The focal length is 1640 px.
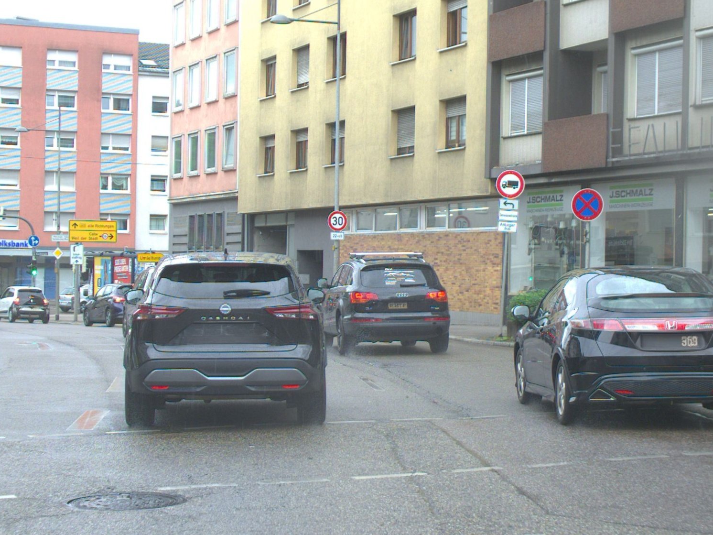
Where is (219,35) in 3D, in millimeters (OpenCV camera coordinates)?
(-5557, -9364, 66352)

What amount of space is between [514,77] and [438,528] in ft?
109

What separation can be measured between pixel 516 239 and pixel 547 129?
3259 mm

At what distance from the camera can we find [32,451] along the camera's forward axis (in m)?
13.1

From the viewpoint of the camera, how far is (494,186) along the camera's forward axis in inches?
1673

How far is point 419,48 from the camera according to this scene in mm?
47992

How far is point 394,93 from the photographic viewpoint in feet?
160

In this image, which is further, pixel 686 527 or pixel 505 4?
pixel 505 4

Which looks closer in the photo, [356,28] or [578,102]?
[578,102]

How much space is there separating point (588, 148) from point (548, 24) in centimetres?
381

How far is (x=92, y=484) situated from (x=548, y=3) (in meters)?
30.2

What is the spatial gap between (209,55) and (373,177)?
1973 centimetres

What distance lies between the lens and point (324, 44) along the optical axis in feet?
178

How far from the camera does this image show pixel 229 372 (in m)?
13.8

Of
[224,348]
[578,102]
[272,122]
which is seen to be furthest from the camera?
[272,122]

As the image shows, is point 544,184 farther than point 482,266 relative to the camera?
No

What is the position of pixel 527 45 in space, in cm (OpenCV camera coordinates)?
(422, -545, 4052)

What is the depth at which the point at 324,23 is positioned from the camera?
5428cm

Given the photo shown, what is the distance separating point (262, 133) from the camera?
2365 inches

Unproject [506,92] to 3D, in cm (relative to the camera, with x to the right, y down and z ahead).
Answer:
(381, -442, 4170)

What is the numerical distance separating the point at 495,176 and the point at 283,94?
18090 millimetres

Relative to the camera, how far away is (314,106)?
5501 cm

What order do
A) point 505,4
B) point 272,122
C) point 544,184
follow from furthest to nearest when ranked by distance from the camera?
point 272,122 → point 505,4 → point 544,184
